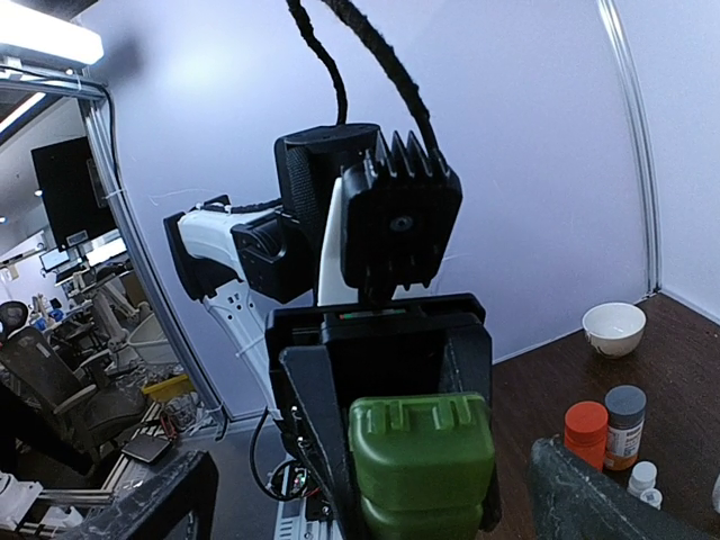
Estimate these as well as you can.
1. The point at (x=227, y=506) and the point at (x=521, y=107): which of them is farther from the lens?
the point at (x=521, y=107)
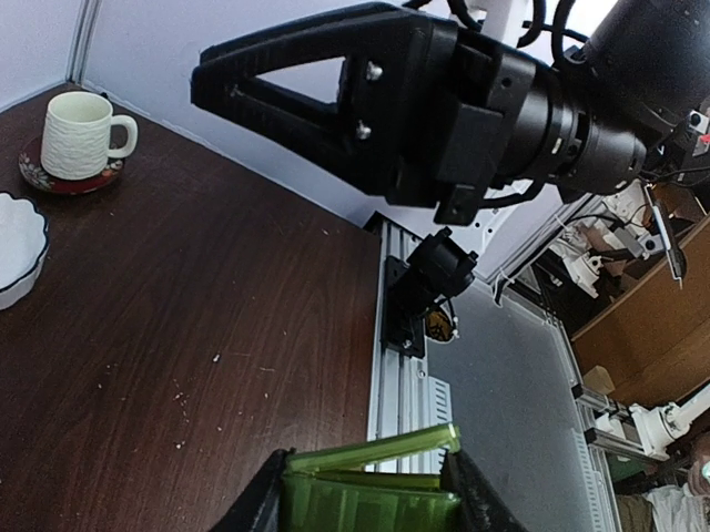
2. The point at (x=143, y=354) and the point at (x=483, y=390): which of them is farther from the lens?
the point at (x=483, y=390)
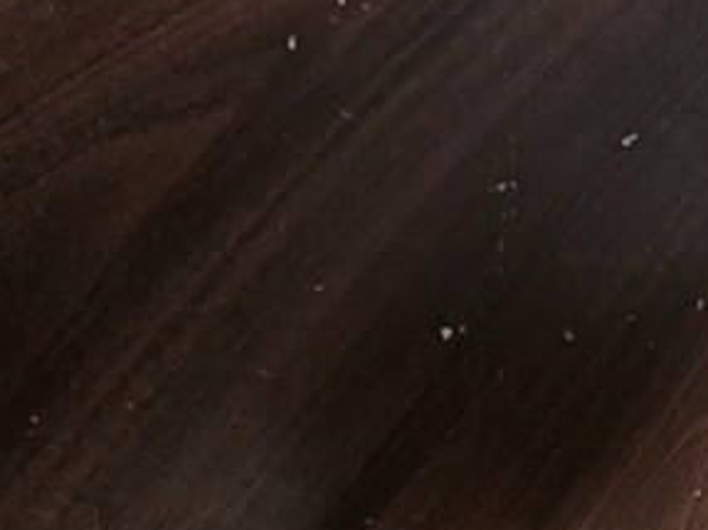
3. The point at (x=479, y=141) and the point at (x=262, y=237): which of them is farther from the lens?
the point at (x=479, y=141)
